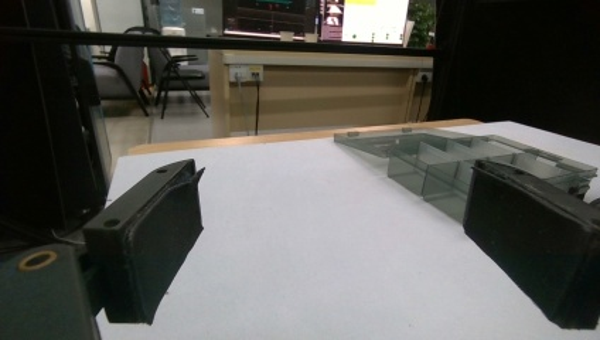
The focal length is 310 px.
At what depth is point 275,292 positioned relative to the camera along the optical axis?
0.703 ft

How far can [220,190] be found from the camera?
345 millimetres

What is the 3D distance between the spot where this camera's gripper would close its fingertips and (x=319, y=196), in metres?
0.239

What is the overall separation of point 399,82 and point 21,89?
1691 mm

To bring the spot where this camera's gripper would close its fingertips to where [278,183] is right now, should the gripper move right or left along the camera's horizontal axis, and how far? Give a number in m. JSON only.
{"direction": "left", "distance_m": 0.036}

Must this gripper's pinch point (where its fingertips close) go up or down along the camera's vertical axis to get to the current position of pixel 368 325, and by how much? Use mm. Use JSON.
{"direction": "down", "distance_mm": 96}

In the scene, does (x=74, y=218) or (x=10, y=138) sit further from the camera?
(x=74, y=218)

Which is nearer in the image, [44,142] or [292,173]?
[292,173]

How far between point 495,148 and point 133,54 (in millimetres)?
2895

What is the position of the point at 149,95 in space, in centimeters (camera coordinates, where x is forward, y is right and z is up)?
(329.2, -162.5, 80.3)

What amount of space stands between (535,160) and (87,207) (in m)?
1.422

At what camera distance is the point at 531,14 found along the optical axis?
92.9 cm

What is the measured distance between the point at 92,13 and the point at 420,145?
3.732 metres

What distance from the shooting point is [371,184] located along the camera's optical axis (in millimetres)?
379

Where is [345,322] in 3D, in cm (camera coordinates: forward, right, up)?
(19.5, 2.9, -9.7)

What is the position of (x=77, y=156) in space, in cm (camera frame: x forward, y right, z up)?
(114.3, -83.7, 5.2)

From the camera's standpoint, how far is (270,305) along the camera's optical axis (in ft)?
0.669

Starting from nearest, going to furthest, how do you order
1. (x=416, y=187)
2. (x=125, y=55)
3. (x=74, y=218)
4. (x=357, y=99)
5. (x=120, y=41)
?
(x=416, y=187) < (x=120, y=41) < (x=74, y=218) < (x=357, y=99) < (x=125, y=55)

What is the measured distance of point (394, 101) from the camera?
1.827m

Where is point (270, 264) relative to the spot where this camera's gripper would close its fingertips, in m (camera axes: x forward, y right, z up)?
(0.128, -0.033, -0.071)

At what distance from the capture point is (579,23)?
2.755ft

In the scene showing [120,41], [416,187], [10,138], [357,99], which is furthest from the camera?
[357,99]

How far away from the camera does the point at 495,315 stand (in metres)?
0.208

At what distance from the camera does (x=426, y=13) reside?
1.929 m

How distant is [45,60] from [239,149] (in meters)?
0.963

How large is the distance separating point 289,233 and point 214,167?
16.9cm
